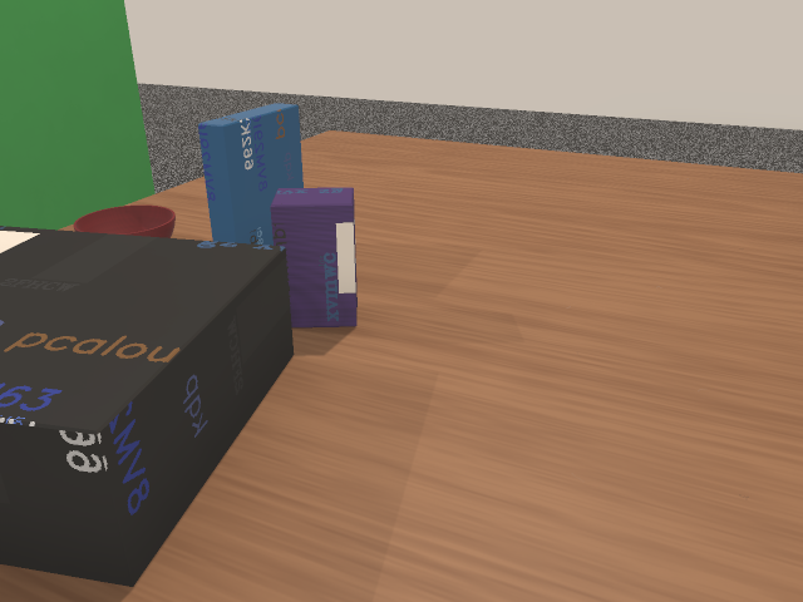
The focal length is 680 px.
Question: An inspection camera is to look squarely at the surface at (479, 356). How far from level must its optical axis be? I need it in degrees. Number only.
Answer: 90

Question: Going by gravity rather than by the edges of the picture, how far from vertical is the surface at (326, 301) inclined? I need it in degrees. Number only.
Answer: 0

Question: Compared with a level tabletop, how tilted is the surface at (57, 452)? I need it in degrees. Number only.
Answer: 90

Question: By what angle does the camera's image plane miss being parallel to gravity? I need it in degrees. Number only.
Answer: 25

